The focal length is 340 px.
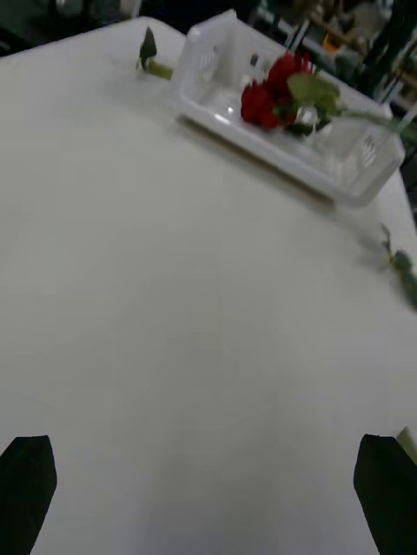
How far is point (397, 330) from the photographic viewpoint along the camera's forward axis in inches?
17.26

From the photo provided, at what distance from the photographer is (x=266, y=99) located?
0.589 m

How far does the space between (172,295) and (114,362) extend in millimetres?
90

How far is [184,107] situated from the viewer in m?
0.517

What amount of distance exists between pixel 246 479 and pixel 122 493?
0.092 m

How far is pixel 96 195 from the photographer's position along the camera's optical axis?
1.230ft

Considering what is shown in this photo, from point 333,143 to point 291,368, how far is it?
0.569 meters

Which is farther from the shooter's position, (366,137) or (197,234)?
(366,137)

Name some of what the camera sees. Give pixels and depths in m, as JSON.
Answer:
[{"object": "red flowers", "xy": [269, 92], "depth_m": 0.596}]

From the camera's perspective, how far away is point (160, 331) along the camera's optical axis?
0.990 ft

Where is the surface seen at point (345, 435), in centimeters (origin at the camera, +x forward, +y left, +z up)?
(30.9, -12.7, -14.5)

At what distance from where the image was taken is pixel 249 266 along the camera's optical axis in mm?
402

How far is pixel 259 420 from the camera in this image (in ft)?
0.939

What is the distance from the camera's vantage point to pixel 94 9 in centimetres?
207.6

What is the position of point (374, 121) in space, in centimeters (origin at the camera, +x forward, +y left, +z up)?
(56.9, -28.4, 26.4)

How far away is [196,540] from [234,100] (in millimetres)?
697

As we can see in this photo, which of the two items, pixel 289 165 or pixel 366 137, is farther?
pixel 366 137

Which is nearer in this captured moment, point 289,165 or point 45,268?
point 45,268
